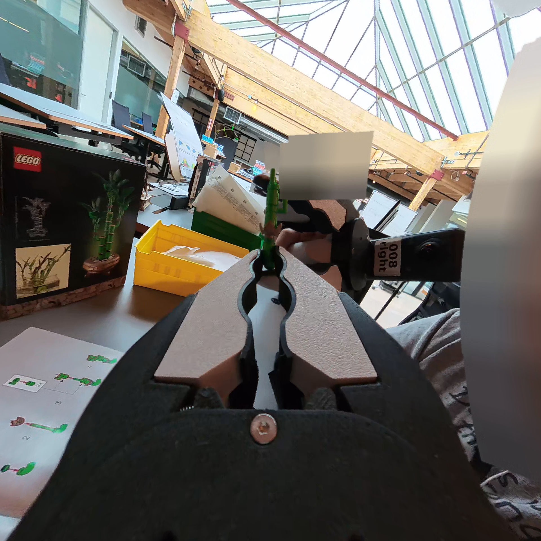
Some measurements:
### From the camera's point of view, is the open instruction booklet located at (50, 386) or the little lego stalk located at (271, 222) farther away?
The open instruction booklet, it's more distant.

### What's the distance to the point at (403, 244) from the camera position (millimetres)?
That's 217 millimetres.

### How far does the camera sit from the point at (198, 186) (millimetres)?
About 1132 millimetres from the camera.

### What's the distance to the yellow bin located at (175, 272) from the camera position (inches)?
That's 20.4 inches.

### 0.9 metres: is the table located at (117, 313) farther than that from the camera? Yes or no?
no

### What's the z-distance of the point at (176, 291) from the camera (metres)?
Looks like 0.547 metres.

